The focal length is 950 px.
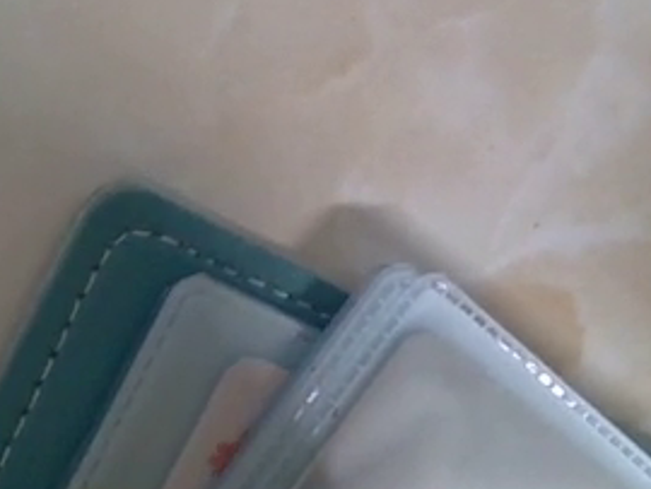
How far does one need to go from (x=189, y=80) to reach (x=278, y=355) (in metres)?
0.028

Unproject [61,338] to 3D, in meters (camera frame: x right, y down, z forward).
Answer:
(-0.025, 0.009, 0.088)

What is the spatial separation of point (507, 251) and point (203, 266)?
0.121 ft

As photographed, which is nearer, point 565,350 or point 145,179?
point 145,179

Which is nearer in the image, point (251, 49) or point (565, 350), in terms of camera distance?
point (251, 49)

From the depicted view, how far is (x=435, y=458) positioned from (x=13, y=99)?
0.055m

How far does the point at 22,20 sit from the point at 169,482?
46 millimetres

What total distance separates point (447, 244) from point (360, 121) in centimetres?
1.7

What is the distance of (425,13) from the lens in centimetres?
9.9

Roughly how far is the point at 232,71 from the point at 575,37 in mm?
40

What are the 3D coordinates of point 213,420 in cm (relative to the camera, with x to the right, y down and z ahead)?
(-1.1, 1.7, 9.3)

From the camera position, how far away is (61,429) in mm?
89

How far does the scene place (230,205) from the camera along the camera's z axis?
95 mm

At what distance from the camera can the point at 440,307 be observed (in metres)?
0.097

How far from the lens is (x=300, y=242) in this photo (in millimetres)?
99

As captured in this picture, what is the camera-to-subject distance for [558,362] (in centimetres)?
11.4

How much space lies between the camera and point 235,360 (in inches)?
3.64

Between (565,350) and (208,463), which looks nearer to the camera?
(208,463)

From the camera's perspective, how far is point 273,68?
0.308 feet

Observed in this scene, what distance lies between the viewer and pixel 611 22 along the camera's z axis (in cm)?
10.8

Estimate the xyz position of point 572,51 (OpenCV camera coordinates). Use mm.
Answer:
(28, -22, 107)
